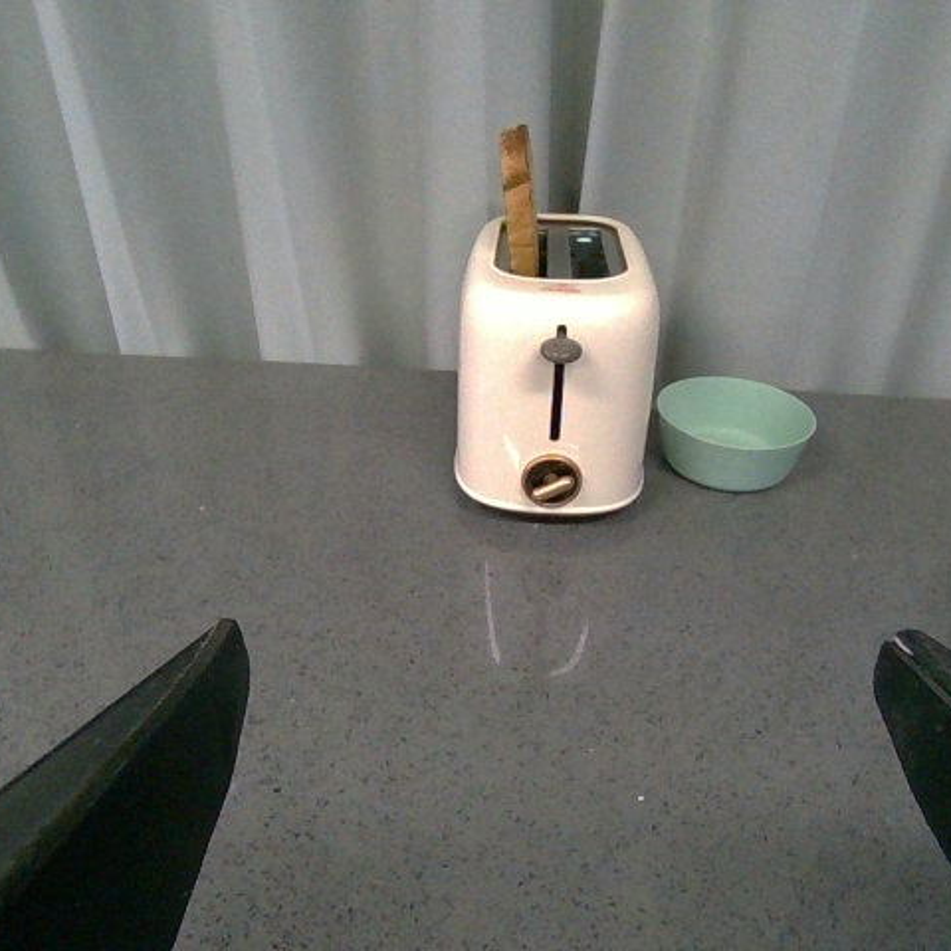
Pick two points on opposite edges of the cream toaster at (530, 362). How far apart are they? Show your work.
Physical size ~ 12.2 cm
Endpoints: (461, 358), (653, 371)
Size in pixels = sqrt((653 - 461)**2 + (371 - 358)**2) = 192 px
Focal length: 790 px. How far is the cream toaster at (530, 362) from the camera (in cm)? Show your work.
Depth = focal length * physical size / size in pixels = 790 * 12.2 / 192 = 50.2 cm
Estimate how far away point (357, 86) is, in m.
0.670
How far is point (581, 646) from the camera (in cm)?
45.4
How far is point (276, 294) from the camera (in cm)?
75.6
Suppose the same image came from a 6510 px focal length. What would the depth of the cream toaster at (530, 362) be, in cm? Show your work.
Depth = focal length * physical size / size in pixels = 6510 * 12.2 / 192 = 413.7 cm
